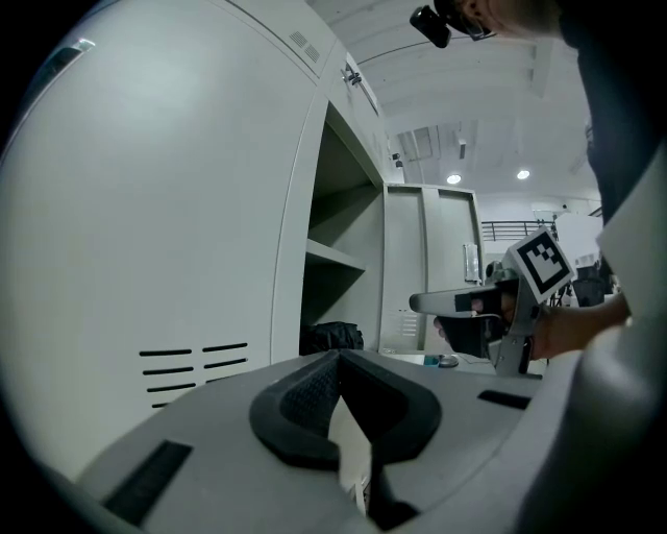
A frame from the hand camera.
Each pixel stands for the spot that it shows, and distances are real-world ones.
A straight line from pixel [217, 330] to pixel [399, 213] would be 406 mm long.
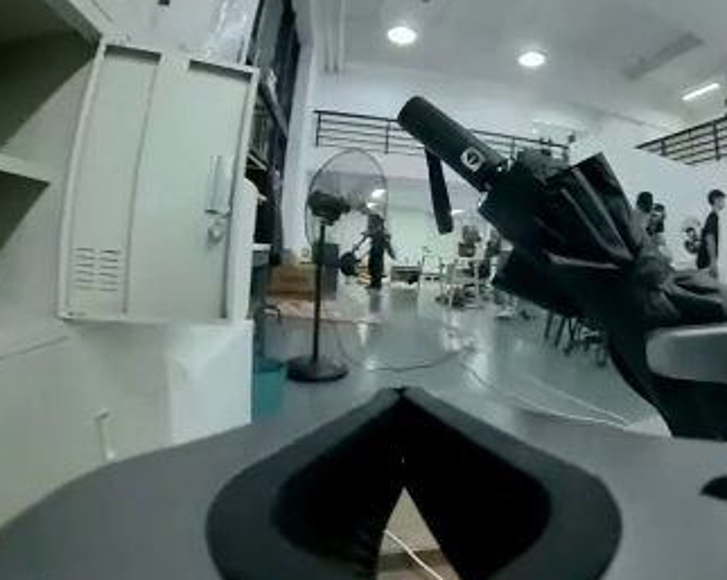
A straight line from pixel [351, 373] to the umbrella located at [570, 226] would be 2033 mm long.
